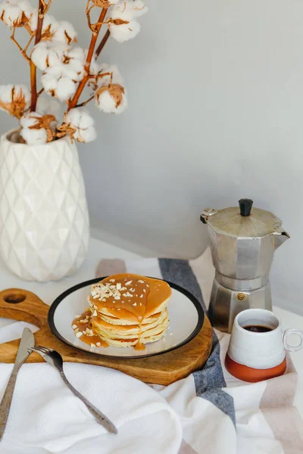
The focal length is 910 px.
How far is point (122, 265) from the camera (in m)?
1.532
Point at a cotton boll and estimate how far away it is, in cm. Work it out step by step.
Position in the image: (58, 82)
Opposite edges: (46, 69), (70, 97)
Size in the image = sqrt((70 - 46)**2 + (97 - 69)**2) = 37 px
True size ~ 5.3 cm
Depth = focal length * true size / size in the image = 910 * 5.3 / 37 = 130.4 cm
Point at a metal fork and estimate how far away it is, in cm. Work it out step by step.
Position in the image: (58, 366)
Opposite edges: (39, 346), (114, 433)
Size in the image = sqrt((114 - 39)**2 + (433 - 346)**2) = 115 px
True size ~ 15.5 cm
Depth = focal length * true size / size in the image = 910 * 15.5 / 115 = 122.7 cm
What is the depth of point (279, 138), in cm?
136.7
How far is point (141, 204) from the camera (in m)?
1.632
